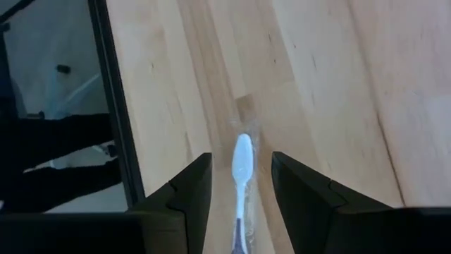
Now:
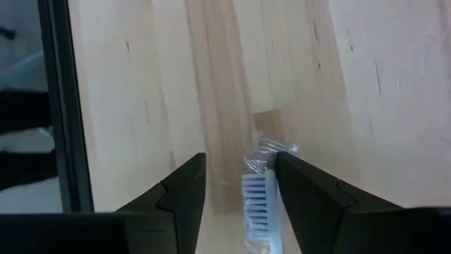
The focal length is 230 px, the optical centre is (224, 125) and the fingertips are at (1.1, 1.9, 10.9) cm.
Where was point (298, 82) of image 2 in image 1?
[262, 74]
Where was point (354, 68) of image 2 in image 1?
[298, 59]
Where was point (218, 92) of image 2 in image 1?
[211, 87]
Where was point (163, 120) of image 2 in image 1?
[179, 114]
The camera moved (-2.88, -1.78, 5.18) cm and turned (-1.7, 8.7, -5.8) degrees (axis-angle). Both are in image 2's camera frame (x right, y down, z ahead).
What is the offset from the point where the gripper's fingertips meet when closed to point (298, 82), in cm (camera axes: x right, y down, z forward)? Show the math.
Match in image 1: (262, 74)
Lens distortion: small
Corrected for the turn = (262, 74) rotated by (1.7, -8.7, 5.8) degrees = (232, 70)
Parallax in x = 232 - 298 = -66 px
Pixels from centre = 232 - 224 = 8 px
Depth = (focal length × move right - pixels from centre × move ahead) / parallax = (230 × (-2.88) - 8 × 5.18) / (-66) = (-662.4 - 41.44) / (-66) = -703.84 / (-66) = 10.7 cm
Right of the camera = (x - centre x) × depth / focal length = (298 - 224) × 10.7 / 230 = 3.4 cm
Down from the camera = (y - centre y) × depth / focal length = (82 - 125) × 10.7 / 230 = -2.0 cm
From the fingertips = (right, down, depth) - fingertips = (3.4, -2.0, 10.7) - (1.1, 1.9, 10.9) = (2.3, -3.9, -0.2) cm
Between the fingers? no
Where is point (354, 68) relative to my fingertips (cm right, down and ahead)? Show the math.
Match in image 1: (298, 59)
Lens distortion: small
Corrected for the turn = (298, 59) rotated by (1.7, -8.7, 5.8) degrees = (268, 60)
Parallax in x = 268 - 354 = -86 px
Pixels from centre = 268 - 224 = 44 px
Depth = (focal length × move right - pixels from centre × move ahead) / parallax = (230 × (-2.88) - 44 × 5.18) / (-86) = (-662.4 - 227.92) / (-86) = -890.32 / (-86) = 10.4 cm
Right of the camera = (x - centre x) × depth / focal length = (354 - 224) × 10.4 / 230 = 5.9 cm
Down from the camera = (y - centre y) × depth / focal length = (68 - 125) × 10.4 / 230 = -2.6 cm
From the fingertips = (right, down, depth) - fingertips = (5.9, -2.6, 10.4) - (1.1, 1.9, 10.9) = (4.8, -4.5, -0.5) cm
Between the fingers? no
